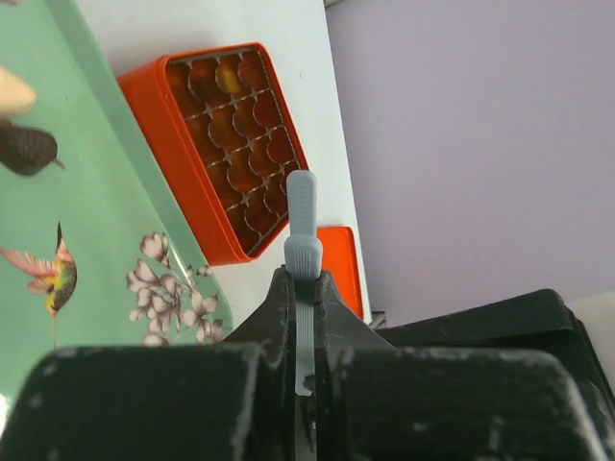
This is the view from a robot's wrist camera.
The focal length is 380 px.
**In the frame, are the jaws right or left of the hummingbird at [54, 280]?**
right

**Does the distance from the fingertips to the green floral tray at [103, 264], in a straight line, come to more than 10 cm? Reply YES or NO.**
YES

**Would a 7.7 cm advance of the gripper push its fingertips past the spot where they're even with the hummingbird at [54, 280]? Reply YES or NO.**
YES

